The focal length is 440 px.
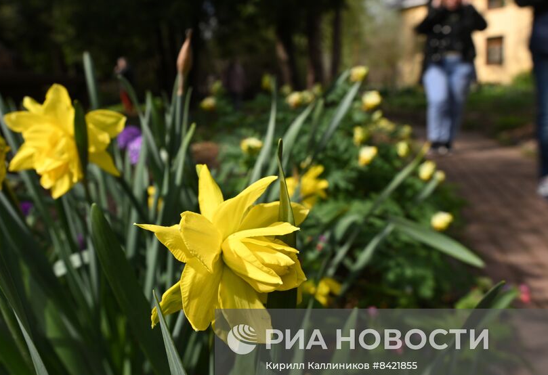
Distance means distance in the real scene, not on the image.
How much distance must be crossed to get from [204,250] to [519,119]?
6752 millimetres

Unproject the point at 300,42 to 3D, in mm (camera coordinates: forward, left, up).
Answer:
(13018, -761, 4386)

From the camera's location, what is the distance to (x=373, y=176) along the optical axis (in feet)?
5.68

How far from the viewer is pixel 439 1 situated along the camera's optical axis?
380 centimetres

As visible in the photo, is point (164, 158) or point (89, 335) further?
point (164, 158)

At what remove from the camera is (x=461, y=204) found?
2.13 metres

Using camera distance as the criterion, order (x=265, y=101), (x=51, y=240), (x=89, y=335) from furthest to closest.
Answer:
(x=265, y=101)
(x=51, y=240)
(x=89, y=335)

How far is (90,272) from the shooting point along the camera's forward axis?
768mm

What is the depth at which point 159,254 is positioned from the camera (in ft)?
2.63

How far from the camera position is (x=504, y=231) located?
2.52 meters

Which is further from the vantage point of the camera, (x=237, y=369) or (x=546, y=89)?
(x=546, y=89)

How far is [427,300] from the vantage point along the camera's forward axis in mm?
1618

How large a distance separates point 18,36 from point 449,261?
14.0 meters

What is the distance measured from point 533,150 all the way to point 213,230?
4.92 metres

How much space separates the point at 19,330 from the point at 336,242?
685mm

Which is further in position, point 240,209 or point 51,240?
point 51,240

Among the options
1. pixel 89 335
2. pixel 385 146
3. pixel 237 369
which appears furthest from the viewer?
pixel 385 146

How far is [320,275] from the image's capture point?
79cm

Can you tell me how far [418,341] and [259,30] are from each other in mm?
10691

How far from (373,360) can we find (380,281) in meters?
0.92

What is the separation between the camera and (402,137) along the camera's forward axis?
219cm

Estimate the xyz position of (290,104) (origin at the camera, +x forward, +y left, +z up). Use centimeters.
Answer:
(209, -7, 40)

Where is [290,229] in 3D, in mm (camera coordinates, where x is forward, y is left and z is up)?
(349, -11, -31)
